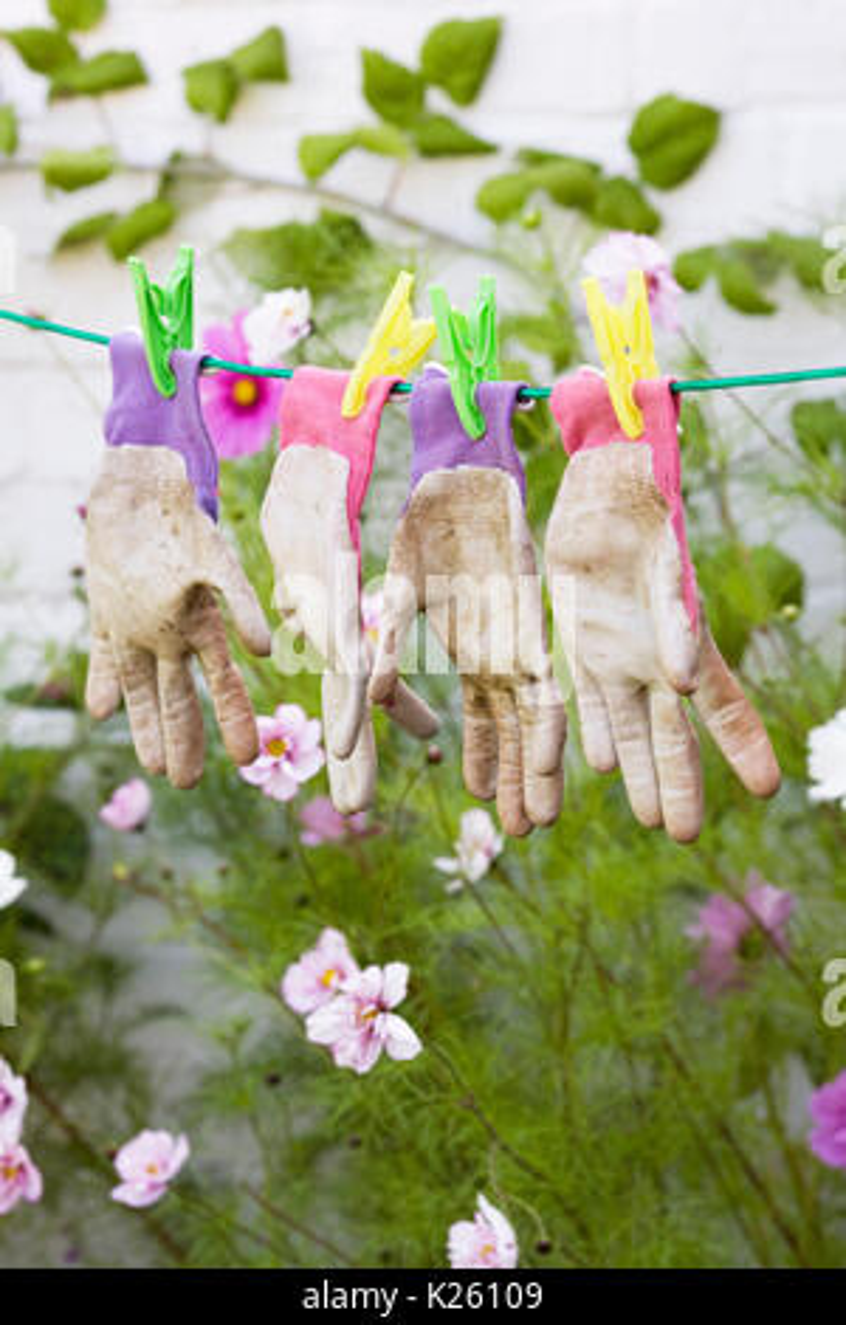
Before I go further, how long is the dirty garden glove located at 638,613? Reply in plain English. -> 0.7 feet end to end.
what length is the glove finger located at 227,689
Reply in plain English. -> I make the glove finger located at 227,689 about 0.3 feet.
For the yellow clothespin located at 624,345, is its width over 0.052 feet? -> Yes.
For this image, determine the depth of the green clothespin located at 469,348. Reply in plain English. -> 4.1 feet from the camera.
